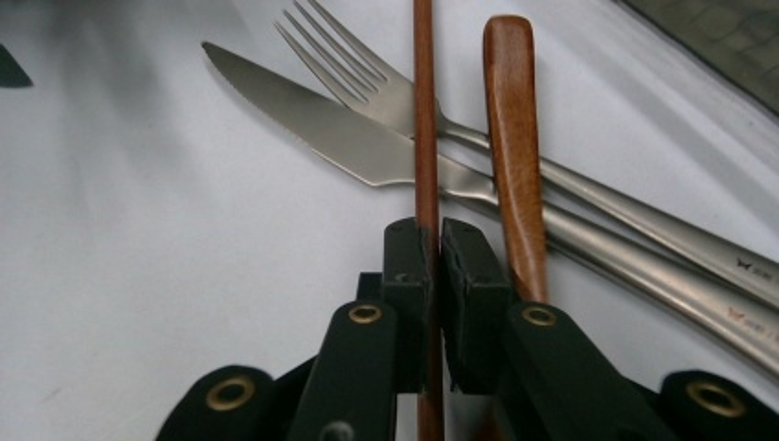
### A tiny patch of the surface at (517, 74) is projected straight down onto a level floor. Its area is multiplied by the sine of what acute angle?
About 84°

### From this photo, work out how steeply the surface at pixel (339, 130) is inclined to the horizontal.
About 3°

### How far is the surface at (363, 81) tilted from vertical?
About 85°

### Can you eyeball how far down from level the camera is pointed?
About 65°

